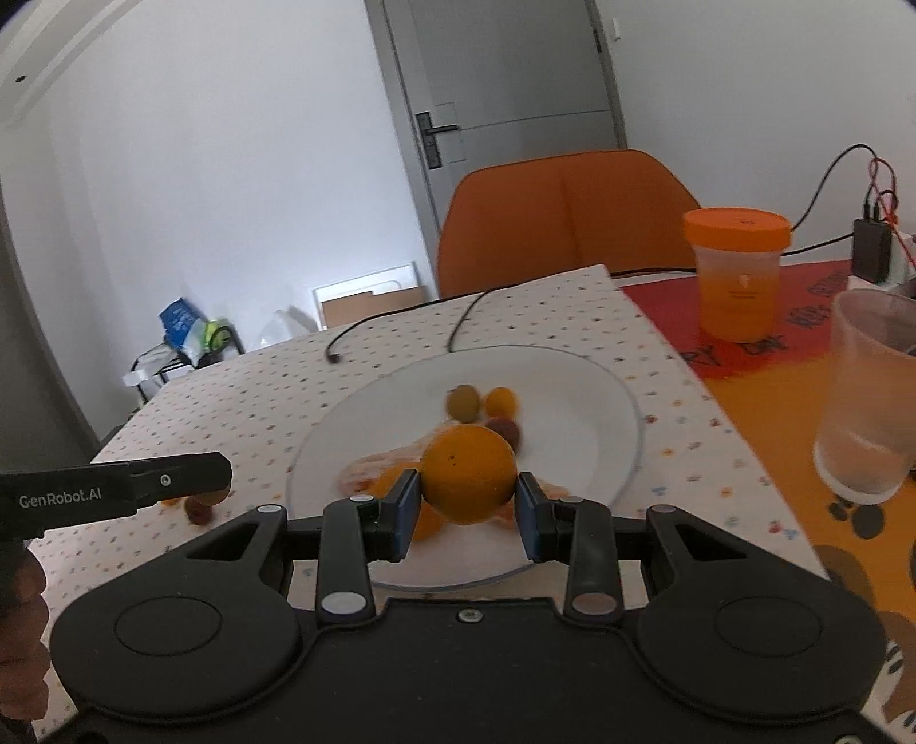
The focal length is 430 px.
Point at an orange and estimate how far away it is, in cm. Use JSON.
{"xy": [469, 474], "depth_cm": 12.7}
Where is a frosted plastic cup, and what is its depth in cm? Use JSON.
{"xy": [739, 246], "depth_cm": 27.9}
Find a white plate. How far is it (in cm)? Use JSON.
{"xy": [580, 419], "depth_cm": 25.8}
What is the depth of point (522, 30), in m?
1.229
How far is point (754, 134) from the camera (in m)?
0.694
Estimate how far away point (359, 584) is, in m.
0.062
